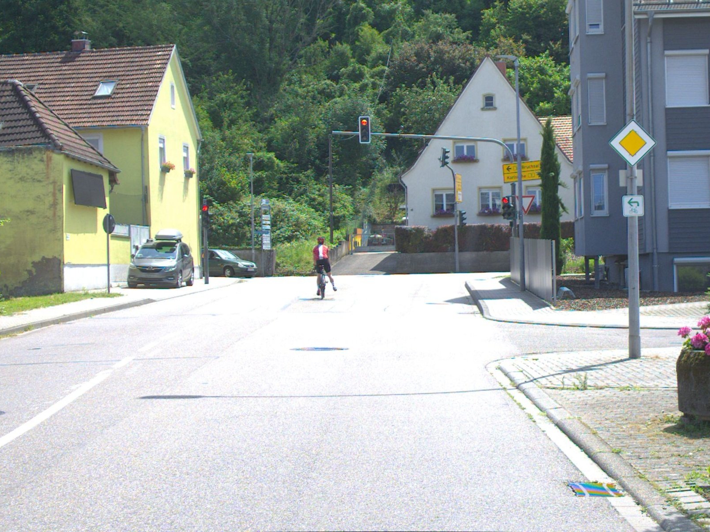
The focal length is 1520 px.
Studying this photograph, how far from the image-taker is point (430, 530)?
8045mm

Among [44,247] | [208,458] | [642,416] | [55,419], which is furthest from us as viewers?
[44,247]

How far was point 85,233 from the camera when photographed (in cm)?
4905

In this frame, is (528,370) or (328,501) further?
(528,370)

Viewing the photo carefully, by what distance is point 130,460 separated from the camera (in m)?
10.7

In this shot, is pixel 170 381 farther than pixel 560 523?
Yes

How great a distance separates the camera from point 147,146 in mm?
59411

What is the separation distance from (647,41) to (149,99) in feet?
82.6

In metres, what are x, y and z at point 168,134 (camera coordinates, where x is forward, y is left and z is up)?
(60.14, 7.36, 5.17)

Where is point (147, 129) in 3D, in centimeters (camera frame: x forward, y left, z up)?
(5928, 806, 530)

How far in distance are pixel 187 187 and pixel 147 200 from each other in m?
3.66

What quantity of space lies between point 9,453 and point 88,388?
5167mm

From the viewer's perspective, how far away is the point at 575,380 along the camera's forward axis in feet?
52.7

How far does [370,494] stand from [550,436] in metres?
3.12

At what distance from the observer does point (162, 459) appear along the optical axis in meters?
10.7

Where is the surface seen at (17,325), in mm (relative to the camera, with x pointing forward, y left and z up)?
(29165, 6460, -1127)

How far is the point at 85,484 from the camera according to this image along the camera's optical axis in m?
9.70

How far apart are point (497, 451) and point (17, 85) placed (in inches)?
1704

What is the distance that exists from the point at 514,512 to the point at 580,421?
13.5ft

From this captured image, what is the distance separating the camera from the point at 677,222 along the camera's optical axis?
39.5 m

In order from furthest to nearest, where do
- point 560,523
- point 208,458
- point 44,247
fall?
point 44,247, point 208,458, point 560,523

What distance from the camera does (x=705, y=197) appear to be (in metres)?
39.4

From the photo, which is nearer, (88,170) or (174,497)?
(174,497)
